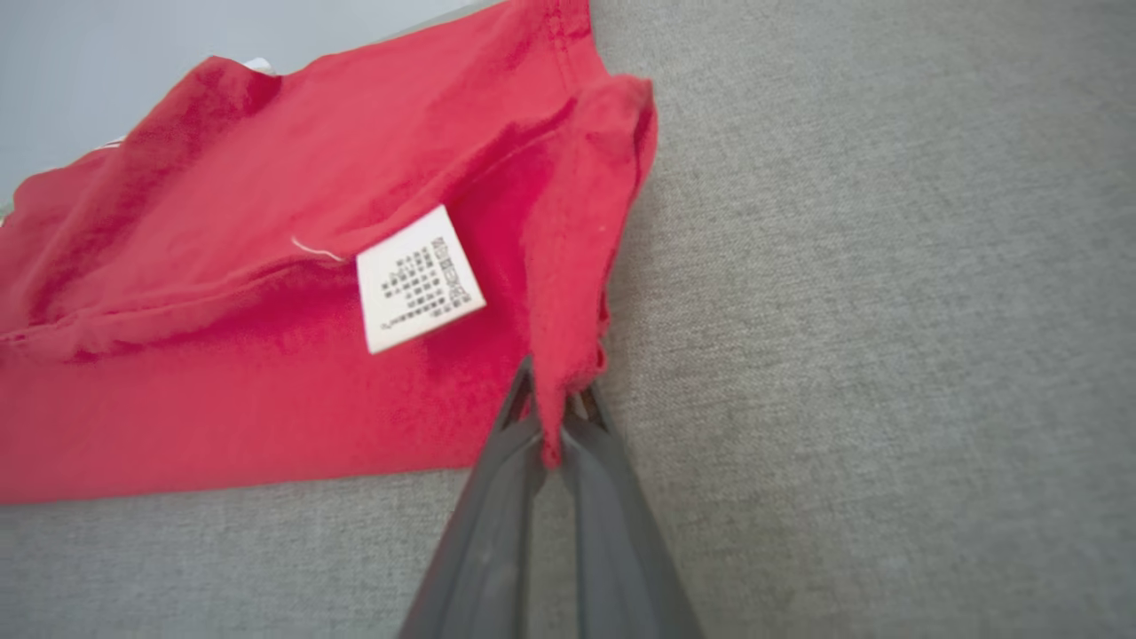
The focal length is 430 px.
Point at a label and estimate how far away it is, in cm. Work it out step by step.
Location: (418, 276)
Endpoints: (361, 300), (465, 255)
Size in pixels = √((465 - 361)² + (300 - 255)²) = 113 px
Physical size ≈ 2.7 cm
Distance = focal length × physical size / size in pixels = 430 × 2.7 / 113 = 10.3 cm
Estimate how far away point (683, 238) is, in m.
0.122
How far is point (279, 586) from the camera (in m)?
0.106
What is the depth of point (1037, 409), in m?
0.084
